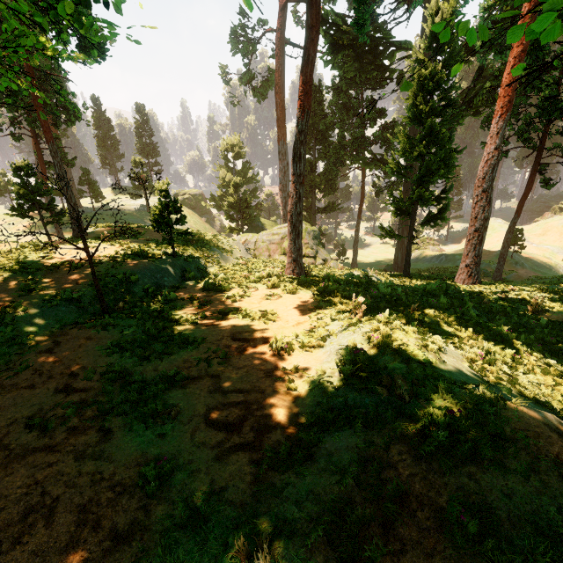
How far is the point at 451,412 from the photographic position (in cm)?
376

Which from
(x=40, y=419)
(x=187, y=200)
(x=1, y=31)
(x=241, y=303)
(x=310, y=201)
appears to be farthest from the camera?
(x=187, y=200)

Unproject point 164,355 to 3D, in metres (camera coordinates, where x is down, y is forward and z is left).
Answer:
(1.84, 6.95, 2.90)

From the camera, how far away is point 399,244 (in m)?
33.5

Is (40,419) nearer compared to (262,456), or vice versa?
(262,456)

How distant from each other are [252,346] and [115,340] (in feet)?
11.7

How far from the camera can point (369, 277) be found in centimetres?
1562

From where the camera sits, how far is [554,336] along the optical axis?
9672 millimetres

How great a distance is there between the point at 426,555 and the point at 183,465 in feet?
10.2

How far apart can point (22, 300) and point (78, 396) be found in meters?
5.33

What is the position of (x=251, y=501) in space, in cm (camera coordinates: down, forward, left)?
(281, 359, 39)

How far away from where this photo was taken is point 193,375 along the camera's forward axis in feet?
20.3

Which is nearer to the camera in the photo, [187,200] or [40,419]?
[40,419]

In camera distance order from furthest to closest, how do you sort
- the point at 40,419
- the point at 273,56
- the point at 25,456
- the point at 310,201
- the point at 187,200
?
the point at 187,200 → the point at 310,201 → the point at 273,56 → the point at 40,419 → the point at 25,456

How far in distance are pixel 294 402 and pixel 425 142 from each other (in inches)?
694

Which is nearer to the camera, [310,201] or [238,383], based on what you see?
[238,383]

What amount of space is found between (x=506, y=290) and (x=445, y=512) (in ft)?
53.3

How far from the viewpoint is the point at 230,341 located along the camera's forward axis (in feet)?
25.1

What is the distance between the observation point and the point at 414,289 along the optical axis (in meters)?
12.2

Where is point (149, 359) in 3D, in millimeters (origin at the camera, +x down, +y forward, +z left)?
(1862, 6734, 3146)

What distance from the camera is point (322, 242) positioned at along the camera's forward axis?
2753cm

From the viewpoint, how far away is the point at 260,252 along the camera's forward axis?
2562 cm

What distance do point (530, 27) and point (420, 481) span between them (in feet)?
14.3
